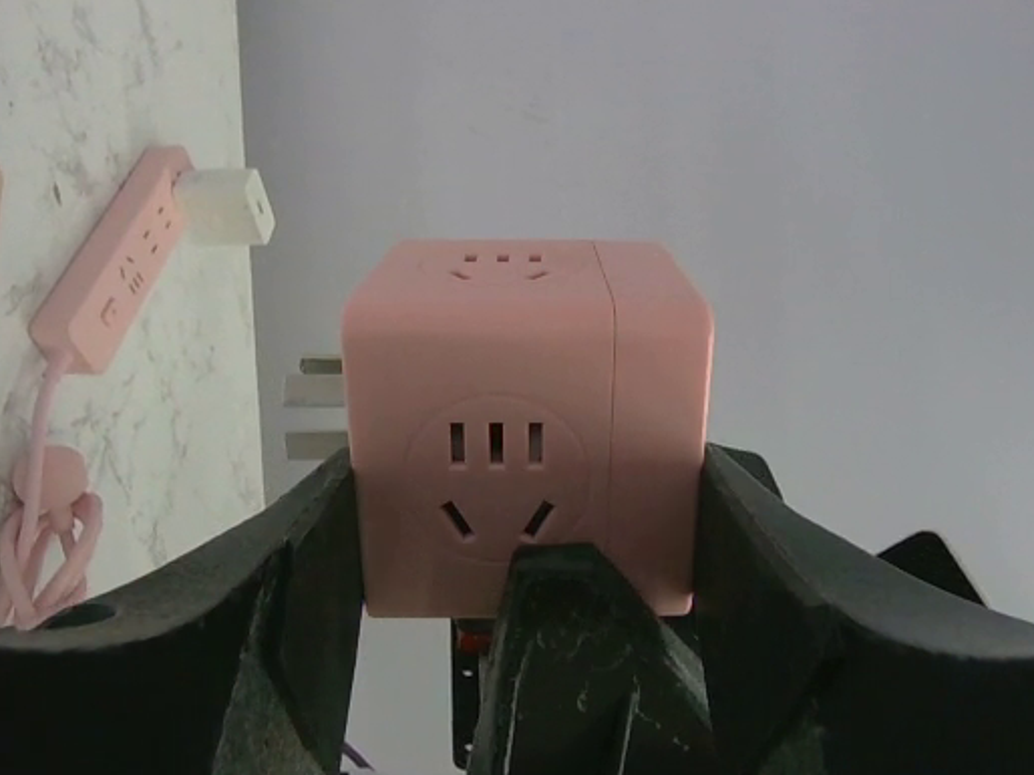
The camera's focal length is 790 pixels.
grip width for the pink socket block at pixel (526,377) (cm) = 6
